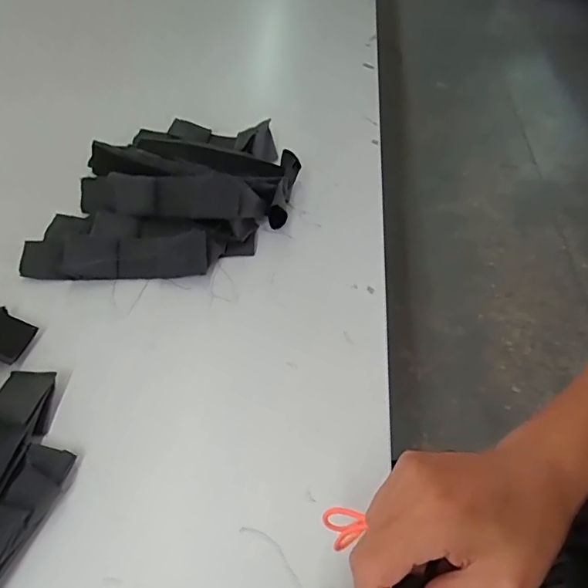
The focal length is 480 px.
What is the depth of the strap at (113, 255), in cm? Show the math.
Endpoints: (20, 261), (206, 253)
Actual size ≈ 19.7 cm
Size in pixels = sqrt((206 - 20)^2 + (261 - 253)^2) = 186 px
Depth = focal length * actual size / size in pixels = 480 * 19.7 / 186 = 50.8 cm
